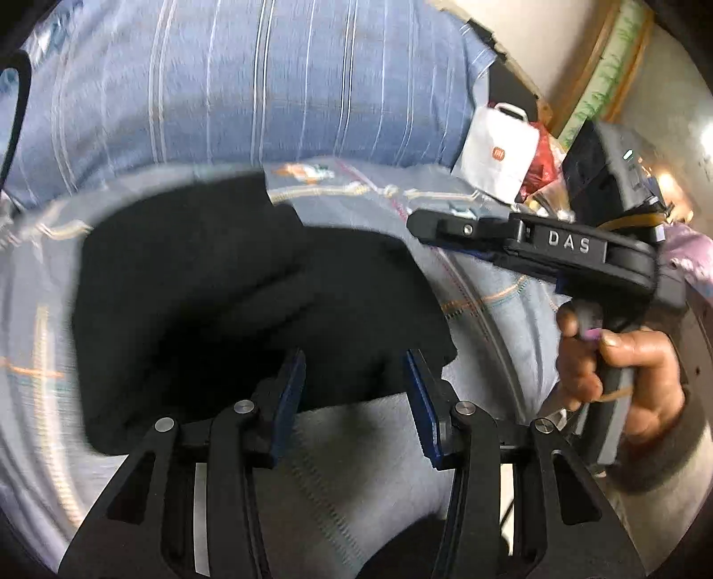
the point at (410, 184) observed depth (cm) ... 44.1
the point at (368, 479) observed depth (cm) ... 14.8
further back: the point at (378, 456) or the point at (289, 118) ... point at (289, 118)
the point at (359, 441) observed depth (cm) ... 16.3
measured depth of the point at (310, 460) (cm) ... 14.6
